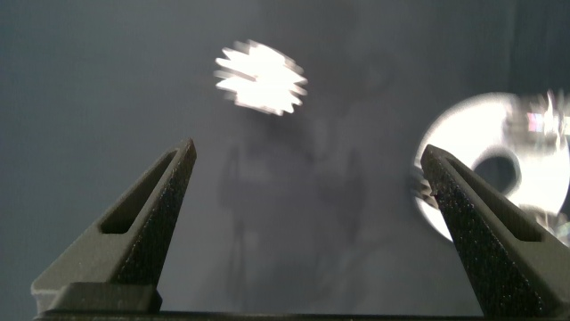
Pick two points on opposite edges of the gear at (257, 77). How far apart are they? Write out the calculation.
Actual size ~ 8.5 cm
Endpoints: (215, 62), (305, 94)
Apparent size = sqrt((305 - 215)**2 + (94 - 62)**2) = 96 px
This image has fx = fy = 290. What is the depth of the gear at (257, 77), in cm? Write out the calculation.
Depth = focal length * actual size / apparent size = 290 * 8.5 / 96 = 25.7 cm
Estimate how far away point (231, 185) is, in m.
0.27
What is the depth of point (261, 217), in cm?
27.5
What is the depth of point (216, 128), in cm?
26.5
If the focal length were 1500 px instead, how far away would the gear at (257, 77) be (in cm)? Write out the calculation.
Depth = focal length * actual size / apparent size = 1500 * 8.5 / 96 = 132.8 cm
